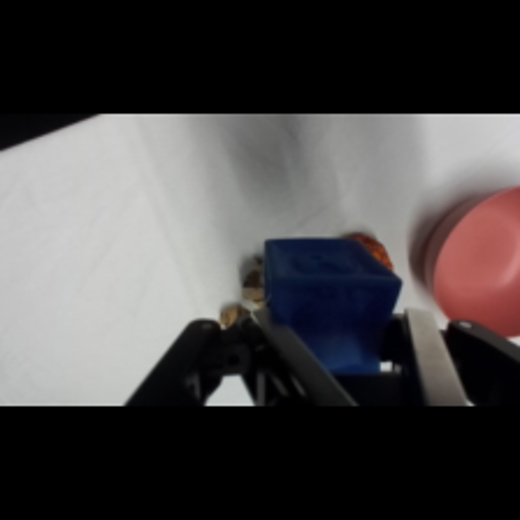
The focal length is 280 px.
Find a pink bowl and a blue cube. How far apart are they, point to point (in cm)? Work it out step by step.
Pink bowl: at (474, 256), depth ≈ 35.5 cm
Blue cube: at (337, 295), depth ≈ 11.2 cm
Gap across the image ≈ 24.0 cm
Depth gap = 35.5 − 11.2 = 24.3 cm
Distance = √(gap across the image² + depth gap²) = √(24.0² + 24.3²) = 34.2 cm
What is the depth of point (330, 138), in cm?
32.3
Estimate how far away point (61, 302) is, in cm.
39.2
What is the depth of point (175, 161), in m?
0.34
